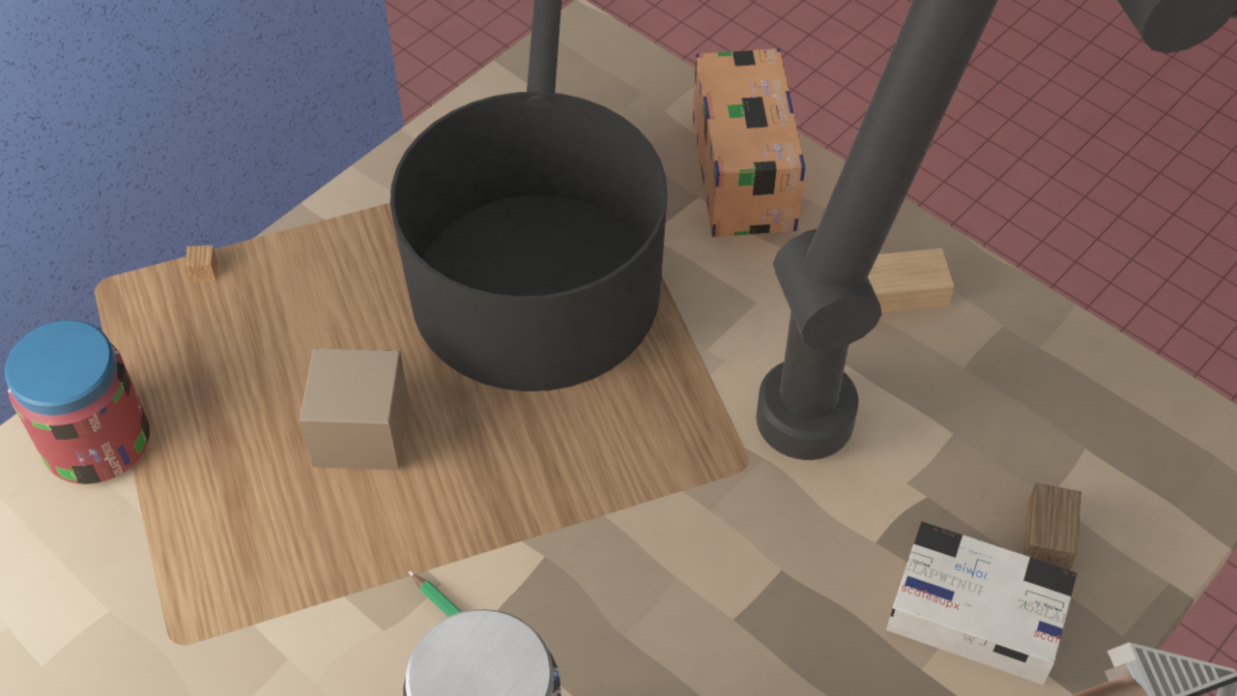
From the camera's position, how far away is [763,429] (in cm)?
116.1

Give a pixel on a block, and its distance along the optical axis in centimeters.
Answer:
[1052,525], 109.8 centimeters

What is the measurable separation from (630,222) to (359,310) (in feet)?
0.736

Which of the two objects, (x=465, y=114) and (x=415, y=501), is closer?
(x=415, y=501)

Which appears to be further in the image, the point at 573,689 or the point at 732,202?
the point at 732,202

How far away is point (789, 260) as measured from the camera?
1.049 meters

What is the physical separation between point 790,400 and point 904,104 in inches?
11.42

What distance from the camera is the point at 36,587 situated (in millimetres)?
1103

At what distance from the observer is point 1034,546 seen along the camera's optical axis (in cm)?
109.1

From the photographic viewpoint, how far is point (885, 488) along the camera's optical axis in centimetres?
114.8

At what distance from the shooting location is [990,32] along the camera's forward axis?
251.9cm

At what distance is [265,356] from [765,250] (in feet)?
1.303

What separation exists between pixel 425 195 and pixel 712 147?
0.733ft

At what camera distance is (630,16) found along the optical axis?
254.1 centimetres

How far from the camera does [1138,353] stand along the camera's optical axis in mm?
1218

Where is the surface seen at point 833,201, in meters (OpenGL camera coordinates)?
(0.132, 0.090, -0.988)

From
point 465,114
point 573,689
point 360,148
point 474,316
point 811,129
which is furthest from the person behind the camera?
point 811,129

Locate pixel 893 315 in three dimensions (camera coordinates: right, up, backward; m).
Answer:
(0.211, 0.025, -1.240)
